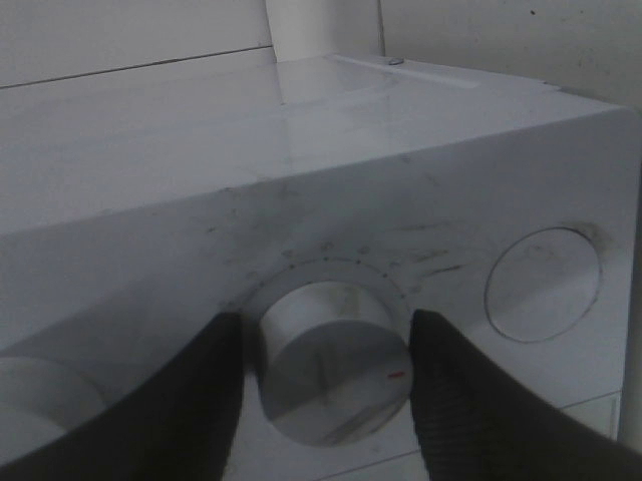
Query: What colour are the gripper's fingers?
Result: Black
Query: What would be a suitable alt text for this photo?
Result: Two dark gripper fingers reach toward a round knob-like part on a pale, scuffed surface.
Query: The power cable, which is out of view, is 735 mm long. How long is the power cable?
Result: 735 mm
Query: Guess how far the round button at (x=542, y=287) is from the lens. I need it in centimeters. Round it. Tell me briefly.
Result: Estimated at 14 centimeters.
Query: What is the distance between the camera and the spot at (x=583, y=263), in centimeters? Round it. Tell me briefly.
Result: The camera is 14 centimeters from the spot at (x=583, y=263).
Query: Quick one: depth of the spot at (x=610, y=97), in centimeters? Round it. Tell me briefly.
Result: It's roughly 16 centimeters from the lens.
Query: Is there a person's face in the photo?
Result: No, there isn't.
